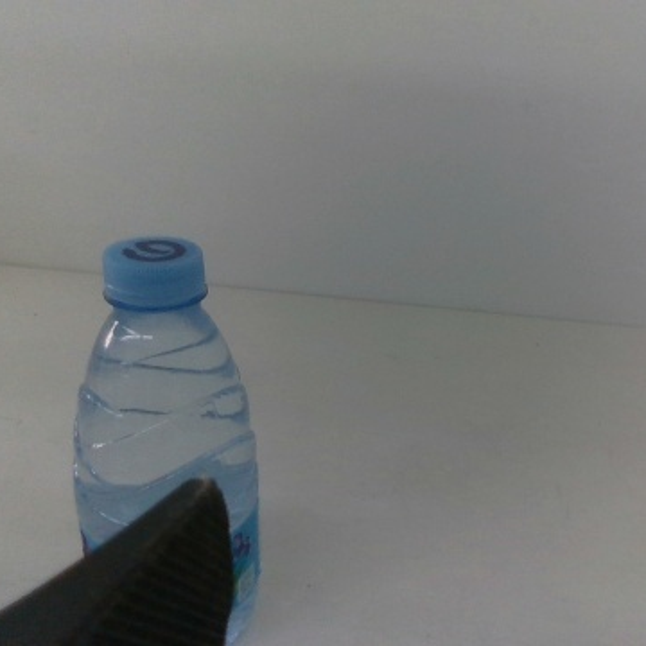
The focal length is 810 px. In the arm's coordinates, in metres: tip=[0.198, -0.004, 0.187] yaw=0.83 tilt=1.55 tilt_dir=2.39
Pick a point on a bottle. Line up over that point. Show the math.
Bottle: pixel (162, 433)
Spot straight below the gripper: below the picture
Gap right in the picture: about -0.093 m
Gap up in the picture: about 0.143 m
Picture right, in the arm's axes = (cos(yaw), sin(yaw)) = (cos(0.83), sin(0.83)) = (0.675, 0.738)
Picture up, in the arm's axes = (-sin(yaw), cos(yaw)) = (-0.738, 0.675)
Move = gap right * picture right + gap up * picture up = -0.093 * (0.675, 0.738) + 0.143 * (-0.738, 0.675) = (-0.168, 0.028) m
Goal = tip + move = (0.198, -0.004) + (-0.168, 0.028) = (0.030, 0.024) m
Length of the move = sqrt((-0.168)^2 + 0.028^2) = 0.170 m
Lined up before moving (within 0.02 m)? 0.170 >= 0.02, so no
